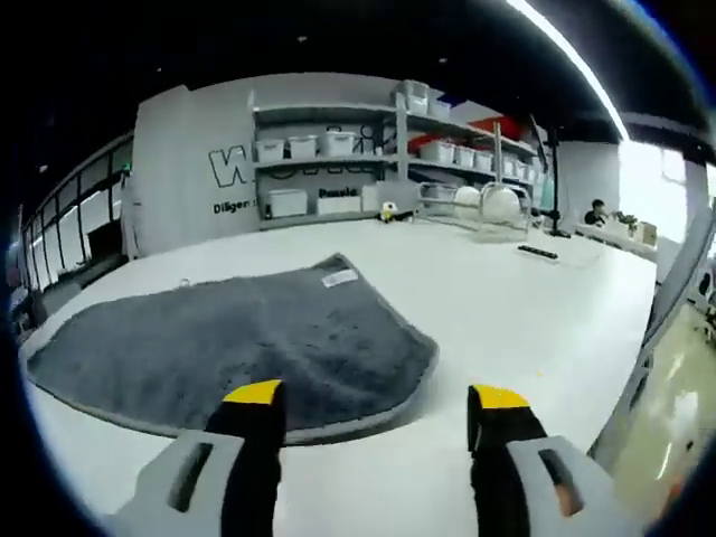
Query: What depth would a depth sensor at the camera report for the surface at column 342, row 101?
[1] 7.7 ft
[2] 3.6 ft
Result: [1] 7.7 ft
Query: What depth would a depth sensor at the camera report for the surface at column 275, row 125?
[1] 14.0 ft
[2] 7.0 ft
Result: [2] 7.0 ft
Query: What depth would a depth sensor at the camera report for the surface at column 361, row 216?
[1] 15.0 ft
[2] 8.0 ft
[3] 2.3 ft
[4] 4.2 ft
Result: [2] 8.0 ft
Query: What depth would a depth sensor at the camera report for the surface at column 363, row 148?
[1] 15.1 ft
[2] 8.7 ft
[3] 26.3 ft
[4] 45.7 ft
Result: [2] 8.7 ft
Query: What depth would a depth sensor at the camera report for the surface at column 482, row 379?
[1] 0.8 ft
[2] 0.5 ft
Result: [2] 0.5 ft
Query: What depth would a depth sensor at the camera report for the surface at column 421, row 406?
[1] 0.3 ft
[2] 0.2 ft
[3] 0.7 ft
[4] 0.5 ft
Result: [4] 0.5 ft
